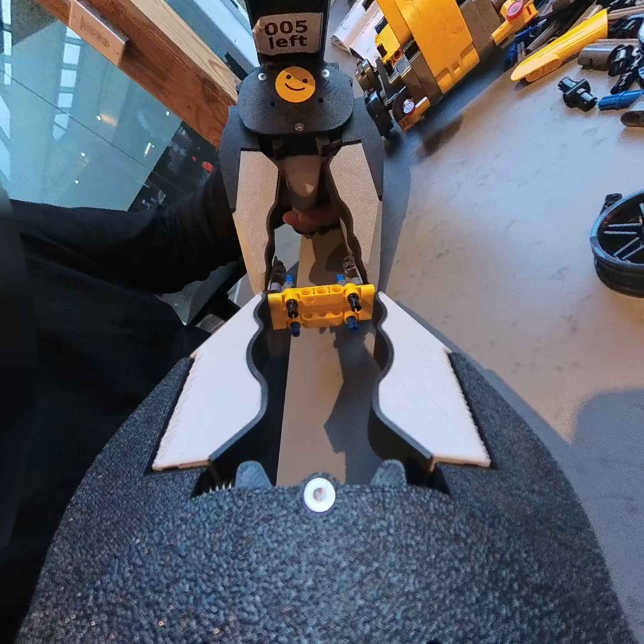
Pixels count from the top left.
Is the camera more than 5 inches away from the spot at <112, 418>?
Yep.
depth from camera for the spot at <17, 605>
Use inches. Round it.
Approx. 8 inches.
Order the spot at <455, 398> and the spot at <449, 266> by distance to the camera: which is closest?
The spot at <455, 398>.
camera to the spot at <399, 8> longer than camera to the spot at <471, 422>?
Yep.
